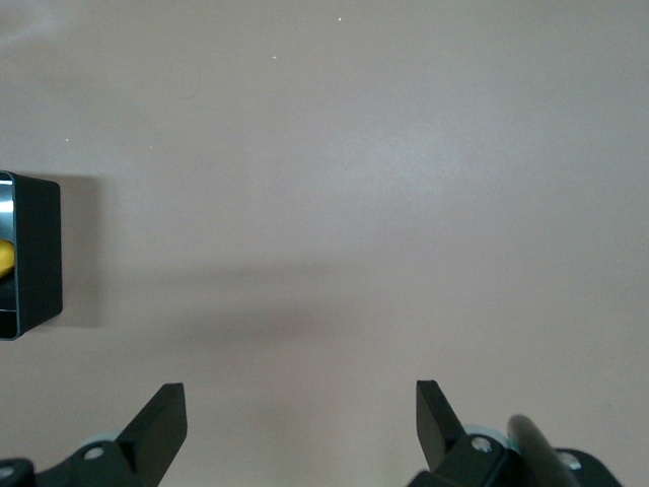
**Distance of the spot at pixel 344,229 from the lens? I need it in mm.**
625 mm

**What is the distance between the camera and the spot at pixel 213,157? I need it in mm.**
622 mm

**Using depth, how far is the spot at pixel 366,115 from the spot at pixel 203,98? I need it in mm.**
257 mm

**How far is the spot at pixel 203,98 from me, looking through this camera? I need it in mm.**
612 mm

